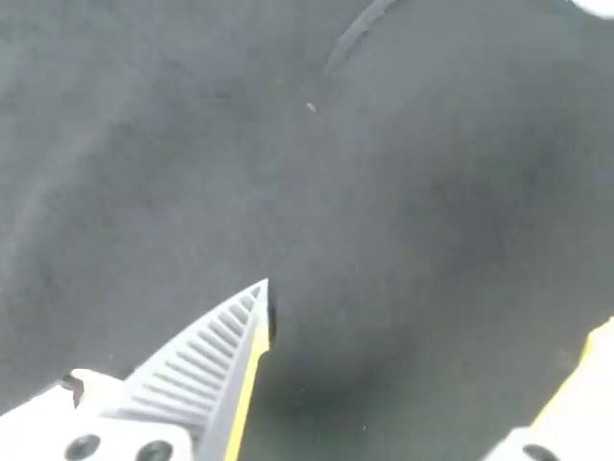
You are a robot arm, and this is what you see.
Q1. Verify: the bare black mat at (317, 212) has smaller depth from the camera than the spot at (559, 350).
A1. yep

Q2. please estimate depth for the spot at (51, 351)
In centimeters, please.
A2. ~25.9 centimeters

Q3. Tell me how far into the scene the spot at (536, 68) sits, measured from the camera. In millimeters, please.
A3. ~239 millimeters

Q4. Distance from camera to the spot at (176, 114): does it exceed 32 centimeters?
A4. nope

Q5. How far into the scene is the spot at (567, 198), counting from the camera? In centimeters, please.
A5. ~26.6 centimeters

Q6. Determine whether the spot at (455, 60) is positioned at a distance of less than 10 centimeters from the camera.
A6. nope

